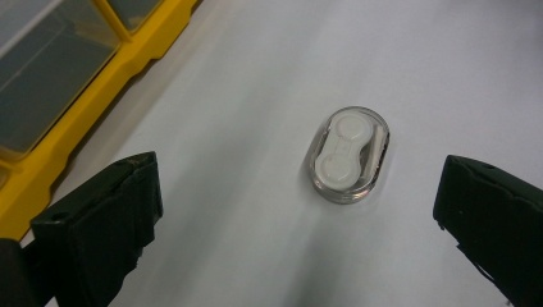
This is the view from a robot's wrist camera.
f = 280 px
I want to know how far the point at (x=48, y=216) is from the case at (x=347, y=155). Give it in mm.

Estimated: 148 millimeters.

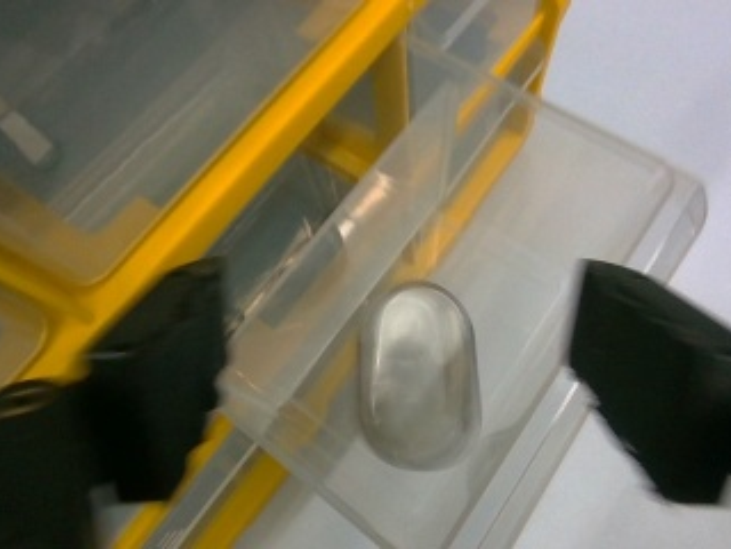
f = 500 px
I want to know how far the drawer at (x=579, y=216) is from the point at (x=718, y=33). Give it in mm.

Estimated: 205 millimeters.

